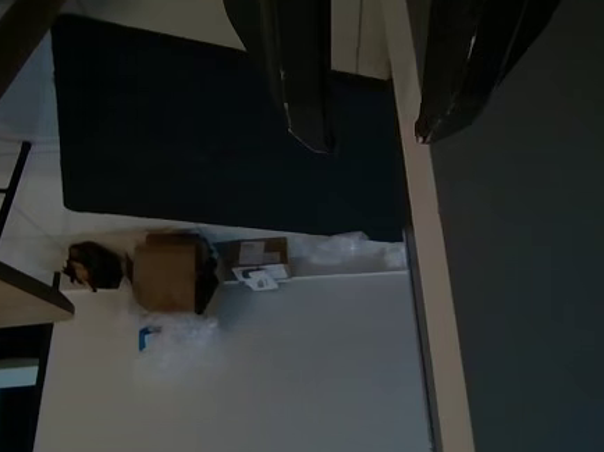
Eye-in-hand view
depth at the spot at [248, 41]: 0.077 m.
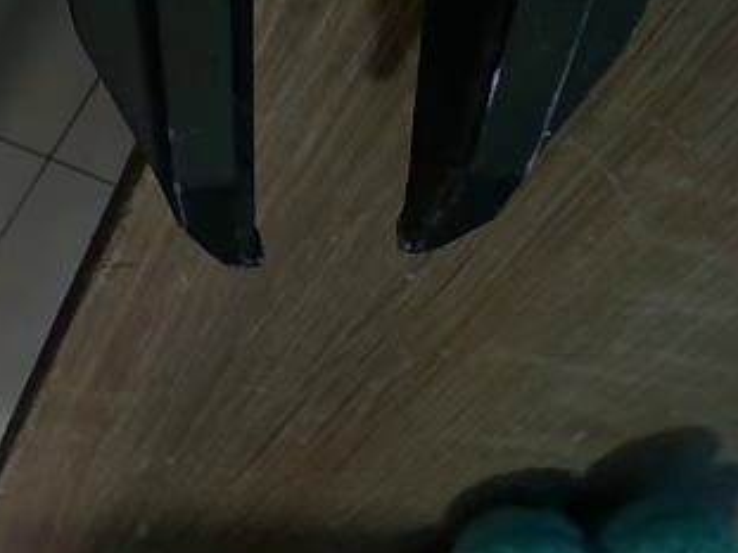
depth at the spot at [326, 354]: 0.184 m.
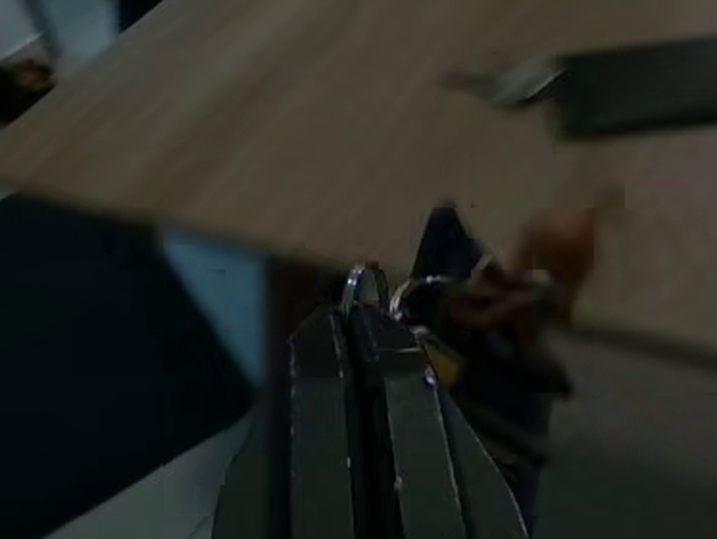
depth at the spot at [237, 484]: 0.078 m.
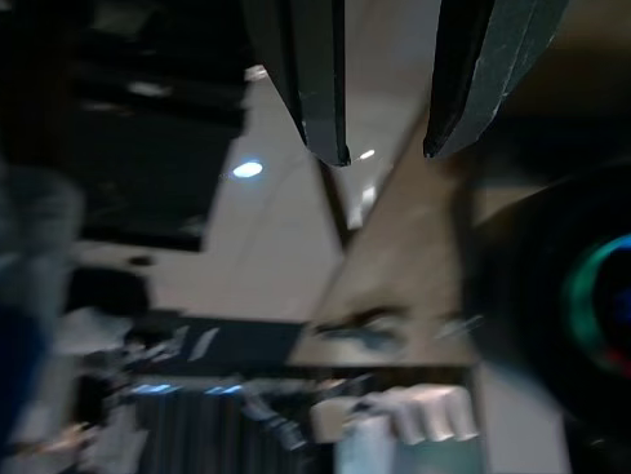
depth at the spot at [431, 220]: 0.425 m.
